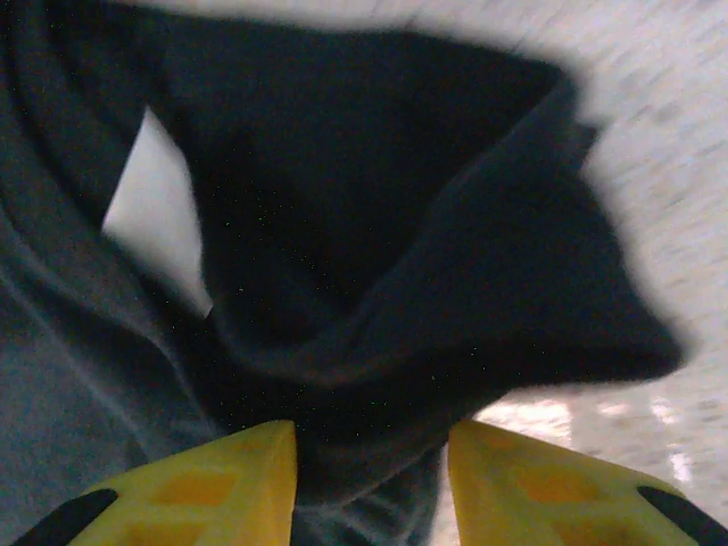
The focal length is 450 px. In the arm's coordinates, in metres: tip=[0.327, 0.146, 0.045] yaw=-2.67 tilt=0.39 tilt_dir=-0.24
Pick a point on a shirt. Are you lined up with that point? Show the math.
Shirt: pixel (375, 262)
Going straight down, the gripper lands at: (393, 402)
Gap right in the image ≈ -0.008 m
Gap up in the image ≈ 0.033 m
Image right, in the arm's axes = (cos(yaw), sin(yaw)) = (cos(-2.67), sin(-2.67)) = (-0.891, -0.454)
Image up, in the arm's axes = (-sin(yaw), cos(yaw)) = (0.454, -0.891)
Move = gap right · image right + gap up · image up = -0.008 · (-0.891, -0.454) + 0.033 · (0.454, -0.891) = (0.022, -0.026) m
Goal = tip + move = (0.327, 0.146) + (0.022, -0.026) = (0.349, 0.120) m
Length of the move = √(0.022² + (-0.026)²) = 0.034 m
Lined up (within 0.02 m)? 0.034 ≥ 0.02, so no
